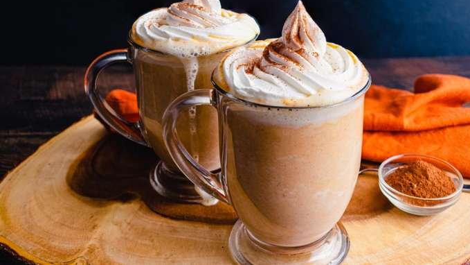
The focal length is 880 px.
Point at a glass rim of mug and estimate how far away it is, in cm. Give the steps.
Location: (291, 107)
Edges: (214, 88), (361, 95)
Apparent size = sqrt((361 - 214)**2 + (95 - 88)**2) = 147 px
Physical size ~ 8.4 cm
Distance = focal length * physical size / apparent size = 880 * 8.4 / 147 = 50.3 cm
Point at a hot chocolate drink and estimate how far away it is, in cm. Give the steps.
Location: (297, 137)
Edges: (288, 245), (299, 4)
Apparent size = sqrt((299 - 288)**2 + (245 - 4)**2) = 241 px
Physical size ~ 14.0 cm
Distance = focal length * physical size / apparent size = 880 * 14.0 / 241 = 51.1 cm
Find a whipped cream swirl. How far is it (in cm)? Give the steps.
Location: (293, 68)
Edges: (217, 71), (363, 66)
Apparent size = sqrt((363 - 217)**2 + (71 - 66)**2) = 146 px
Physical size ~ 8.5 cm
Distance = focal length * physical size / apparent size = 880 * 8.5 / 146 = 51.2 cm
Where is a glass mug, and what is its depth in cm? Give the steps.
Location: (152, 107)
Edges: (129, 35), (208, 203)
Apparent size = sqrt((208 - 129)**2 + (203 - 35)**2) = 186 px
Physical size ~ 12.5 cm
Distance = focal length * physical size / apparent size = 880 * 12.5 / 186 = 59.1 cm
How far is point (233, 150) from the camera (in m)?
0.521
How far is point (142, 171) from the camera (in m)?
0.660
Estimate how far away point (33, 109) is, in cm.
82.1
